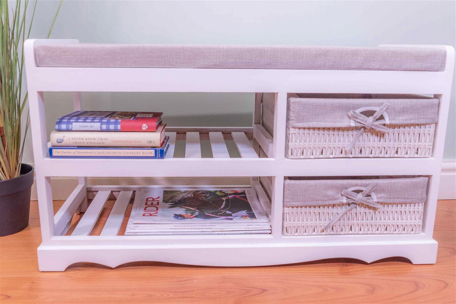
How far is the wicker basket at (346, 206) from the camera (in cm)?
92.6
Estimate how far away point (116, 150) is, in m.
0.866
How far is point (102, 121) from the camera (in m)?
0.866
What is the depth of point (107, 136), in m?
0.861
